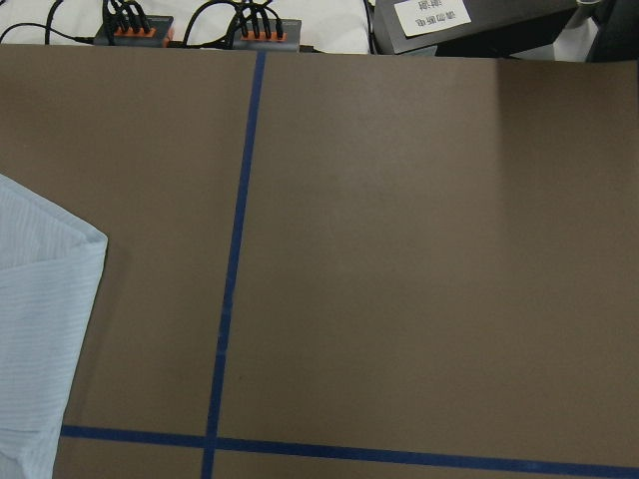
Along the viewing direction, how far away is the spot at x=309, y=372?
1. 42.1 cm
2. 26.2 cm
1. 42.1 cm

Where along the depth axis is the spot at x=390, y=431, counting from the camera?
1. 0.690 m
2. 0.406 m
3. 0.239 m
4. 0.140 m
2. 0.406 m

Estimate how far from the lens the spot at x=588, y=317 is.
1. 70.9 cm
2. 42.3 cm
2. 42.3 cm

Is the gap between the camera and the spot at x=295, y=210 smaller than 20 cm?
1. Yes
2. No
2. No

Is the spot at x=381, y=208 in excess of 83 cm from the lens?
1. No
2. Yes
1. No

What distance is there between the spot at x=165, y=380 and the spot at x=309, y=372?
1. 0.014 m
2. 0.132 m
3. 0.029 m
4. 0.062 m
2. 0.132 m

